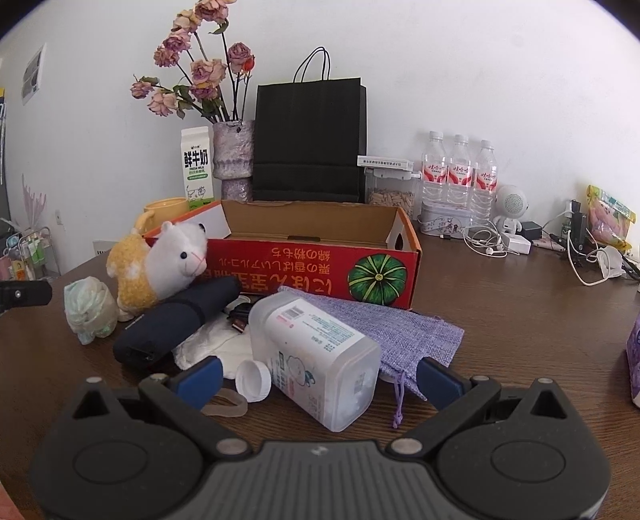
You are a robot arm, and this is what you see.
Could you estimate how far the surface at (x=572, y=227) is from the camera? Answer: Approximately 0.540 meters.
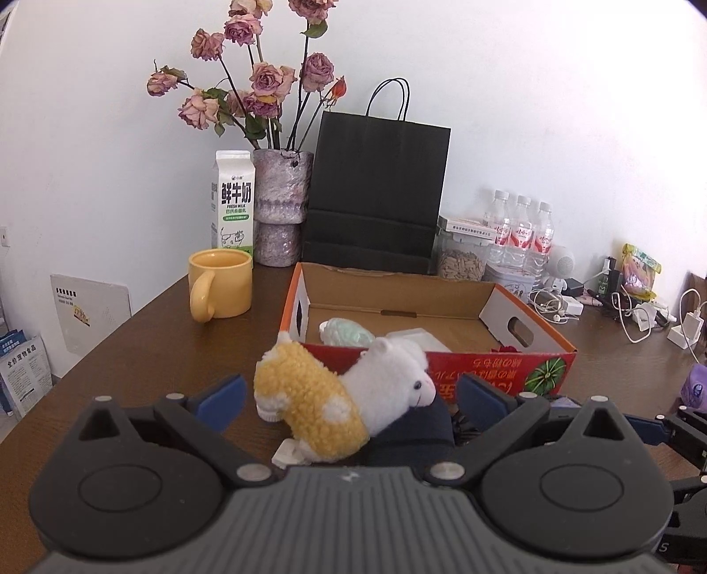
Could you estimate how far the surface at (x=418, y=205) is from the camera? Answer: Approximately 0.614 meters.
